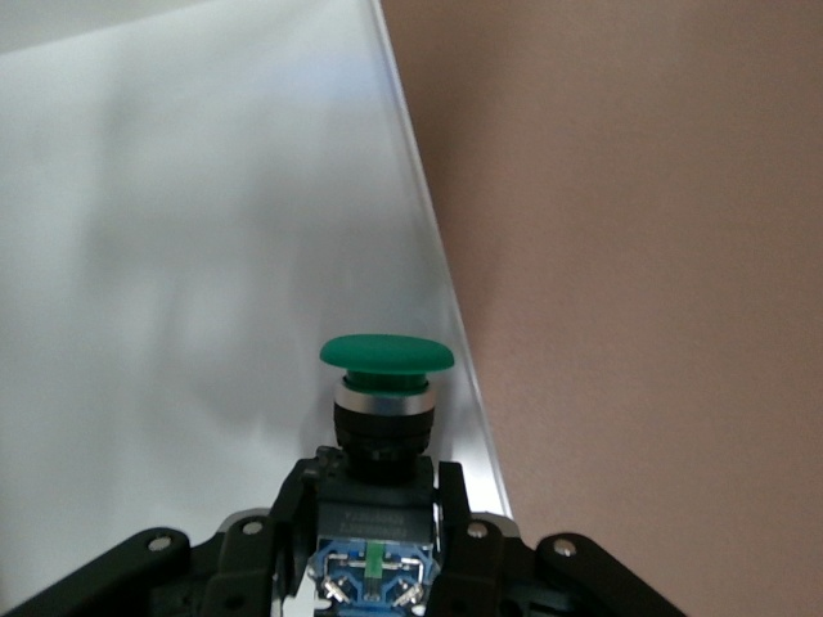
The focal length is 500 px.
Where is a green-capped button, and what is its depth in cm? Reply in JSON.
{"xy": [383, 363], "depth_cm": 13.6}
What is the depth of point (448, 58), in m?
0.239
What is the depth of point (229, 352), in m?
0.194
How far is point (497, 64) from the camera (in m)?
0.239
